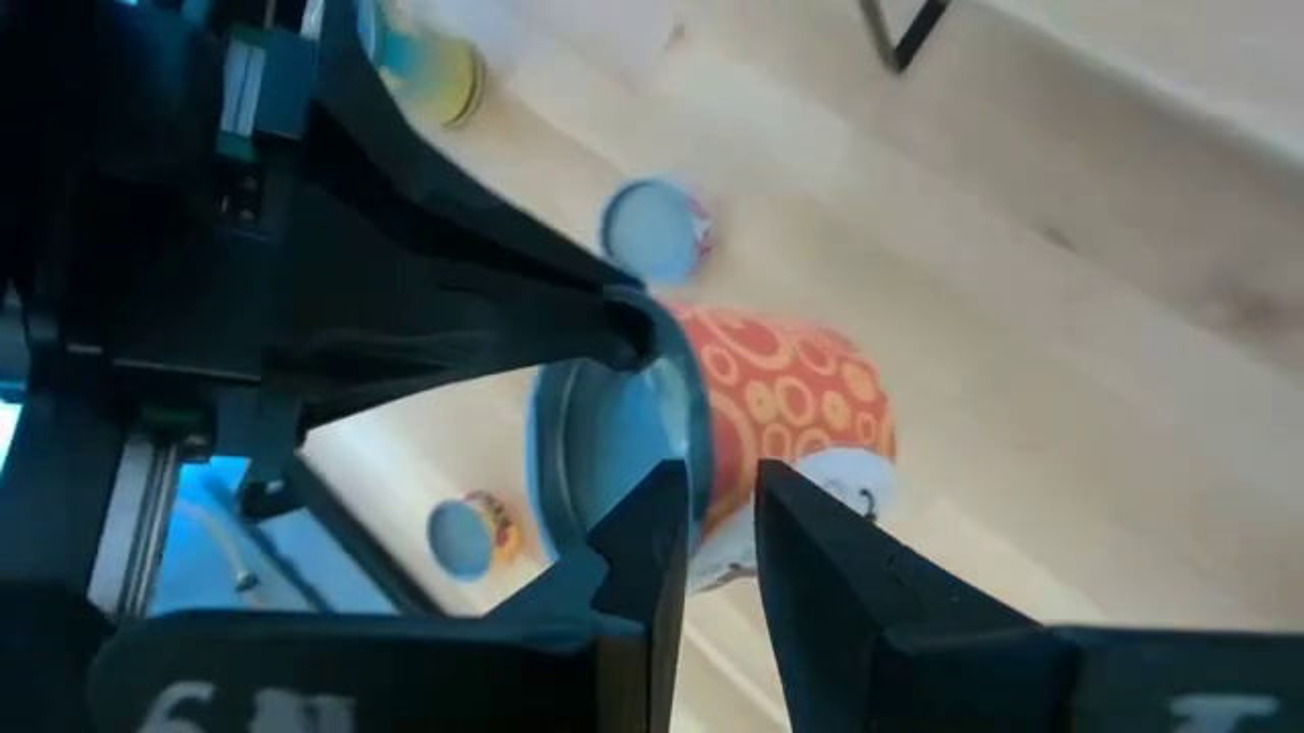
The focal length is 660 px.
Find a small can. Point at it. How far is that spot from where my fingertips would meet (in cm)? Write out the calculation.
Where the fingertips would meet: pixel (718, 488), depth ≈ 11.0 cm
Small can: pixel (473, 532), depth ≈ 48.7 cm
Forward = object depth - fingertip depth = 48.7 - 11.0 = 37.7 cm
Right of the fingertips ≈ -14.6 cm
Down from the fingertips ≈ 9.9 cm
Total distance = √(forward² + right² + down²) = √(37.7² + (-14.6)² + 9.9²) = 41.6 cm
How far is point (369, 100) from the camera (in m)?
0.109
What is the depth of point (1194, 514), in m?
0.323
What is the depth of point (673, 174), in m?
0.424
